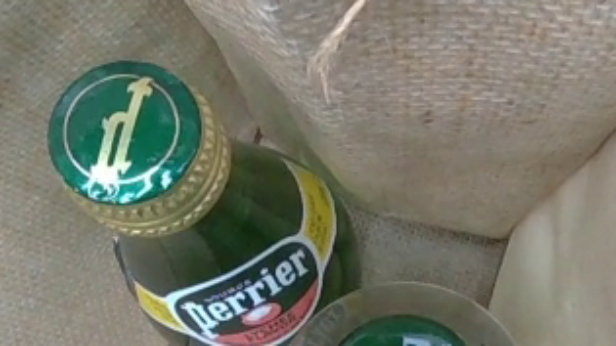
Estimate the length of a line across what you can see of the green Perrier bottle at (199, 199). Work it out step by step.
Physical span ~ 4.1 cm
Endpoints: (123, 270), (255, 147)
Span in pixels = sqrt((255 - 123)**2 + (270 - 147)**2) = 180 px
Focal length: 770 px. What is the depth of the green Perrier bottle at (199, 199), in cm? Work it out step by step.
Depth = focal length * physical span / span in pixels = 770 * 4.1 / 180 = 17.5 cm
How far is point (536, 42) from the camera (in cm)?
12.2
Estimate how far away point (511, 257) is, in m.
0.264
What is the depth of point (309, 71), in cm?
12.9
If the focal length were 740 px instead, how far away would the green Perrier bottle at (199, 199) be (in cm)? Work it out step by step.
Depth = focal length * physical span / span in pixels = 740 * 4.1 / 180 = 16.9 cm
